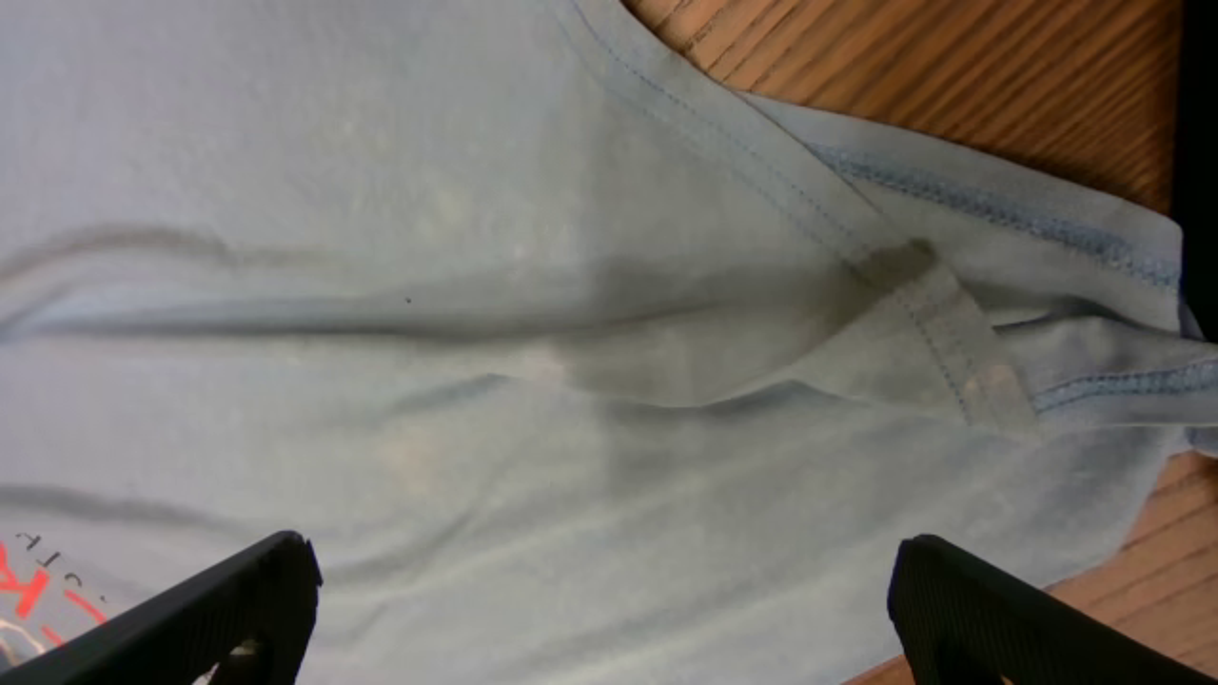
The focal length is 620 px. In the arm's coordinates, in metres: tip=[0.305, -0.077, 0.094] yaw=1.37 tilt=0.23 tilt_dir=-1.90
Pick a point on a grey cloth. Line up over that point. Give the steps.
Grey cloth: at (501, 307)
Where the gripper would land: (680, 332)
Gap right in the picture ≈ -0.058 m
Gap up in the picture ≈ 0.001 m
Picture right, in the arm's axes = (cos(yaw), sin(yaw)) = (cos(1.37), sin(1.37)) = (0.199, 0.980)
Picture up, in the arm's axes = (-sin(yaw), cos(yaw)) = (-0.980, 0.199)
Move = gap right · picture right + gap up · picture up = -0.058 · (0.199, 0.980) + 0.001 · (-0.980, 0.199) = (-0.013, -0.057) m
New position = tip + move = (0.305, -0.077) + (-0.013, -0.057) = (0.292, -0.134) m
Length of the move = √((-0.013)² + (-0.057)²) = 0.058 m
Lined up before the move (within 0.02 m)? 0.058 ≥ 0.02, so no
